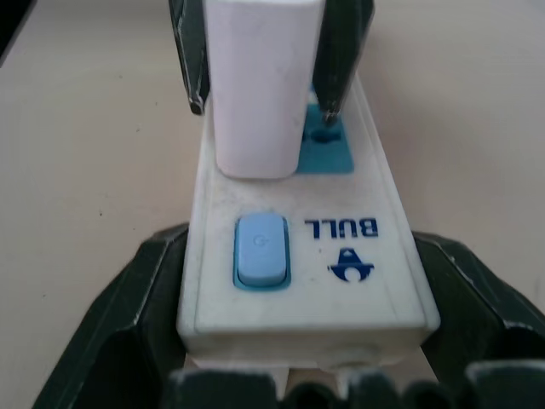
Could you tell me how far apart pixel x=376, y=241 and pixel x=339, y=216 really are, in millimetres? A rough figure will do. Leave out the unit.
12
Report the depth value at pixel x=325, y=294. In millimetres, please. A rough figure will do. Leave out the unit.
75
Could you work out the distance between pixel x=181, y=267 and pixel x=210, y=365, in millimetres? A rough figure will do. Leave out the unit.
24
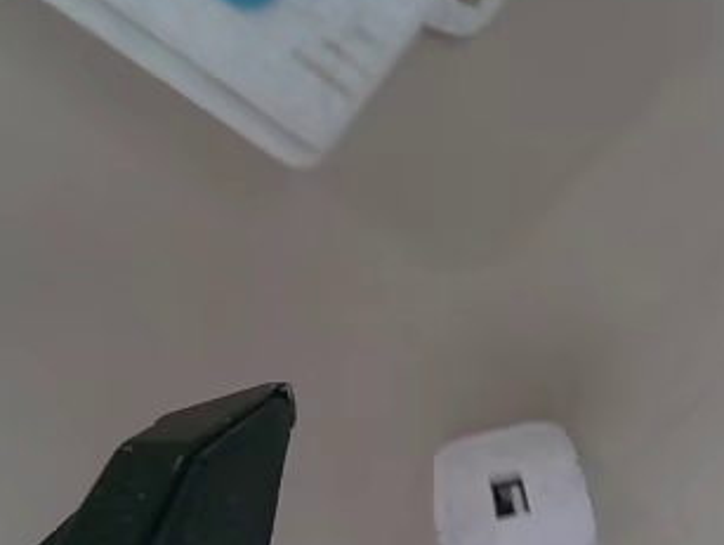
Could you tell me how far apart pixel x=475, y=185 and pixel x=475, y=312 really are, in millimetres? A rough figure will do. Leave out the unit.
20
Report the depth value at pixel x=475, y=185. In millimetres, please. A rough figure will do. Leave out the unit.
131
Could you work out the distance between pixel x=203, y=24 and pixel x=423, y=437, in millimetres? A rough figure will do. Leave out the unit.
73
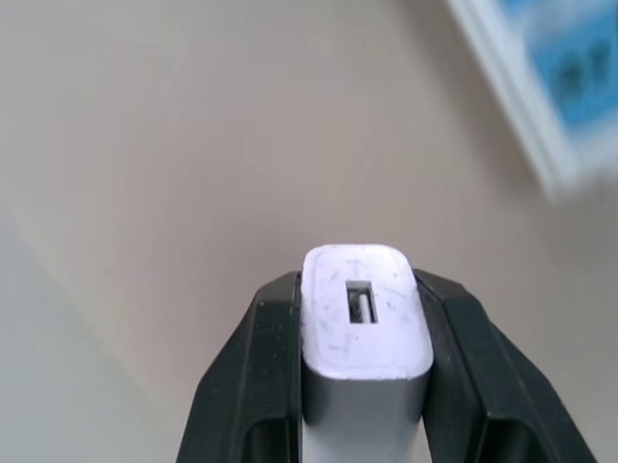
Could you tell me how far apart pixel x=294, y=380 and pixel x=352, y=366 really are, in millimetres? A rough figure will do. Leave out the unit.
13
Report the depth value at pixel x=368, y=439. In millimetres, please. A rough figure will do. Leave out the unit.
81
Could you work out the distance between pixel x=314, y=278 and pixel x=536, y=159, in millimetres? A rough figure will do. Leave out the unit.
128
